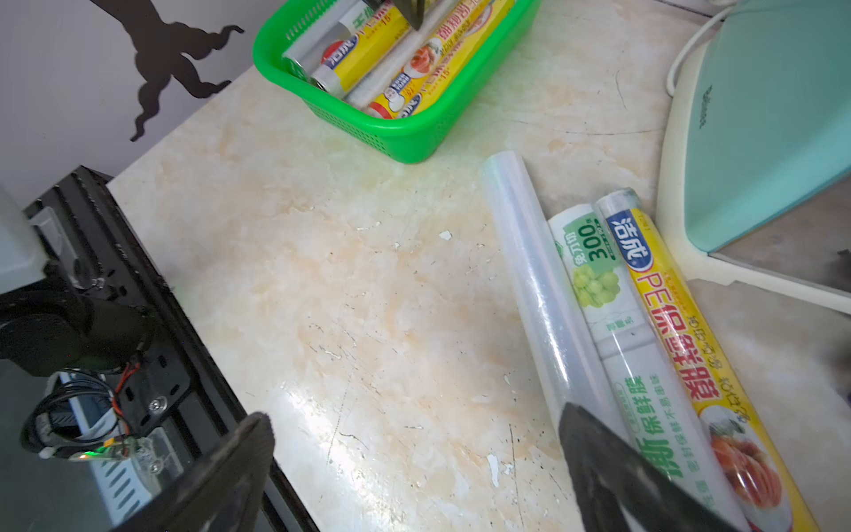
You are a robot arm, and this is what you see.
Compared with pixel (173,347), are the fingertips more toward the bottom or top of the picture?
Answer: The fingertips are nearer the bottom of the picture than pixel (173,347).
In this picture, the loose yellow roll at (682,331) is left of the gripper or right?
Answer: That's right.
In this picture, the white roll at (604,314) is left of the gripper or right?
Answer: That's right.
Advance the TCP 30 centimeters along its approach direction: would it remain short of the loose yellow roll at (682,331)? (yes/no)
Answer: No.
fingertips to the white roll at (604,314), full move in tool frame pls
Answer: Go 15.0 centimeters right, 5.7 centimeters down and 13.2 centimeters forward.
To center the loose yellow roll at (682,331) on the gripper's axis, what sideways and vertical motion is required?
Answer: Shift 20.6 centimeters right and 6.4 centimeters down.
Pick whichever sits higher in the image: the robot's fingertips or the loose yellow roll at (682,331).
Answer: The loose yellow roll at (682,331) is higher in the image.
